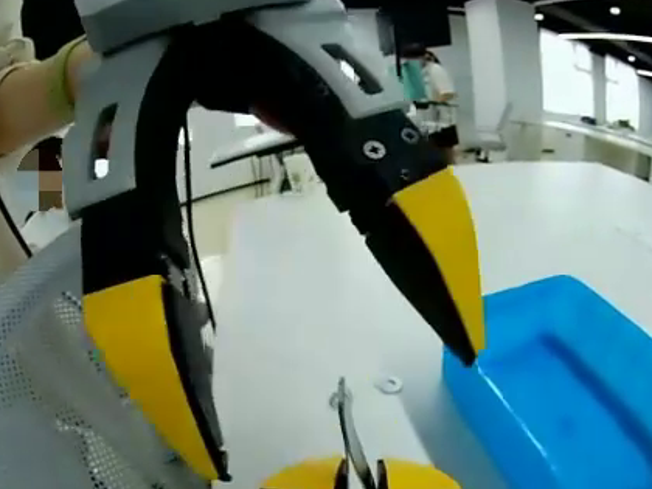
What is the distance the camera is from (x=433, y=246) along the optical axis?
7.2 cm

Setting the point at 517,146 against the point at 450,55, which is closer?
the point at 517,146

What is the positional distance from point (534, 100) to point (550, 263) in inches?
164.42

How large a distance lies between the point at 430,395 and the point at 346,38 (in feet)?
0.647

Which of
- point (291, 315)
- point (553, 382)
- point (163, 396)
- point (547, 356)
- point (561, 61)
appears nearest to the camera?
point (163, 396)

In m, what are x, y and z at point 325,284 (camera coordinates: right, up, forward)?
(-0.001, -0.041, 0.330)

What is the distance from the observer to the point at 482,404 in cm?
14.0

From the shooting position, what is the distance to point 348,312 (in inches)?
11.05

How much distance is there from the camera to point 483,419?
139 mm

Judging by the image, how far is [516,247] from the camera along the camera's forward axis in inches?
13.57

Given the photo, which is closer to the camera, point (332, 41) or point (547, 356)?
point (332, 41)

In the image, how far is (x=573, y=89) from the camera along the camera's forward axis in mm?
3756

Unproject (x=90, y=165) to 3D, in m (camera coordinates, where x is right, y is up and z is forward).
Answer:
(-0.059, 0.023, 0.065)

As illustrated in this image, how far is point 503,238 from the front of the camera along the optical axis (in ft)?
1.217

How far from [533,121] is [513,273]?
391.2cm

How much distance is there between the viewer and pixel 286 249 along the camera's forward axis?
42.6cm

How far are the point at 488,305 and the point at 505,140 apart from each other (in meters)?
3.907

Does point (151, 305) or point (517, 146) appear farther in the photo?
point (517, 146)

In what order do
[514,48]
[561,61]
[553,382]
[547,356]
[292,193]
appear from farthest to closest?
1. [561,61]
2. [514,48]
3. [292,193]
4. [547,356]
5. [553,382]

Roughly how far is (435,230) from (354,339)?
7.56 inches

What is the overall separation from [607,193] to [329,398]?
743 millimetres

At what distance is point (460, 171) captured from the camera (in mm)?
707

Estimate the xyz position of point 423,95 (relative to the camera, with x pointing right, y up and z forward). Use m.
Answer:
(0.515, 0.860, 1.660)
